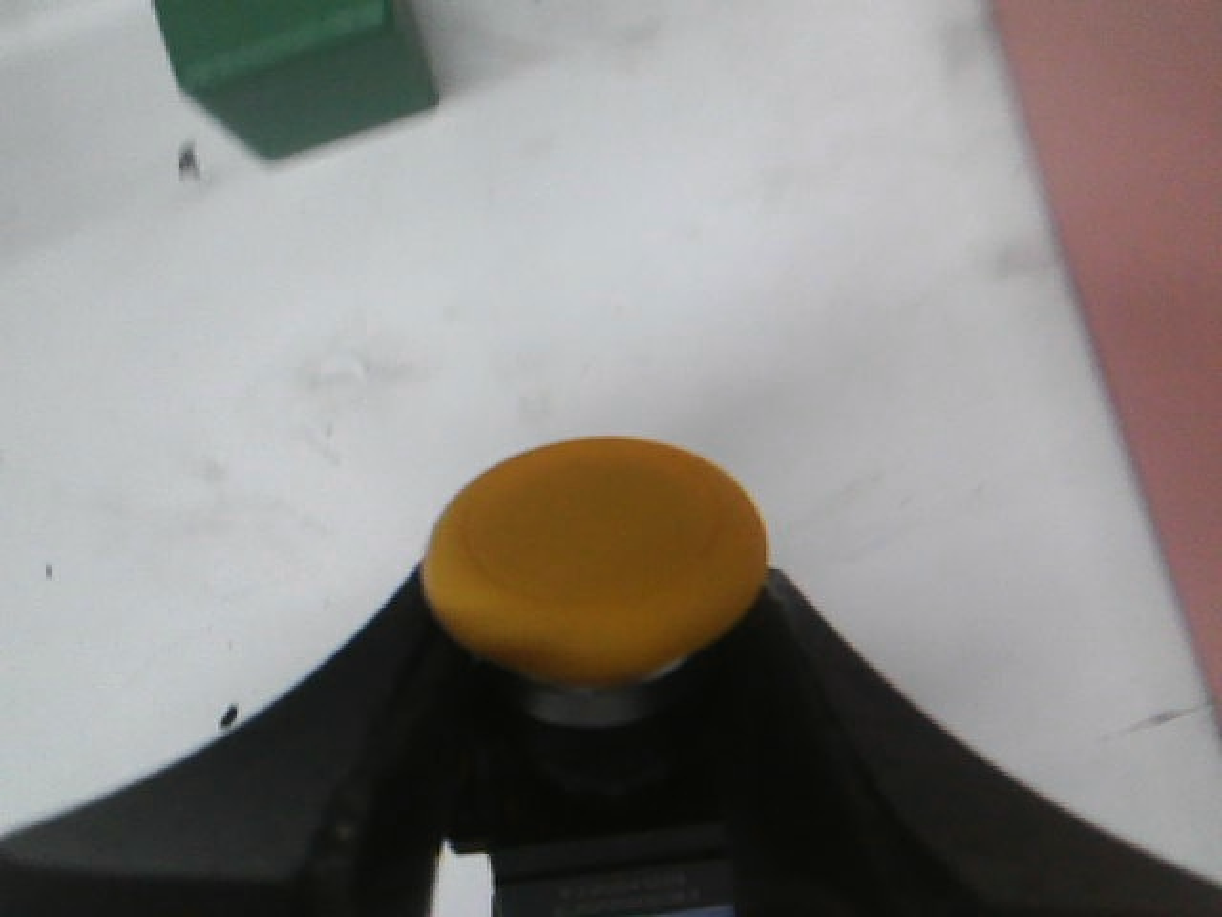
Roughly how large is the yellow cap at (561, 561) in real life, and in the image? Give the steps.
True size ≈ 3.8 cm
Opposite edges: (424, 561), (766, 561)
Apparent size = 766 - 424 = 342 px
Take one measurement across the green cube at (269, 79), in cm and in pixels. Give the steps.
True size ≈ 6.1 cm
Opposite edges: (178, 79), (432, 79)
Apparent size = 432 - 178 = 254 px
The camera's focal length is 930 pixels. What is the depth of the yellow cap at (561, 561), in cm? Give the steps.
Distance from the camera = focal length × true size / apparent size = 930 × 3.8 / 342 = 10.3 cm
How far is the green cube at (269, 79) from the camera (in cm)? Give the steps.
Distance from the camera = focal length × true size / apparent size = 930 × 6.1 / 254 = 22.3 cm
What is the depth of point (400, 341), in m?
0.253
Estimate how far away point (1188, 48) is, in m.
0.168
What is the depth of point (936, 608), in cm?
24.4
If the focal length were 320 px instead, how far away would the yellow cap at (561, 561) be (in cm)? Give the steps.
Distance from the camera = focal length × true size / apparent size = 320 × 3.8 / 342 = 3.6 cm
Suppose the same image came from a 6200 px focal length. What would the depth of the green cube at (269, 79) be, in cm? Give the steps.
Distance from the camera = focal length × true size / apparent size = 6200 × 6.1 / 254 = 148.9 cm
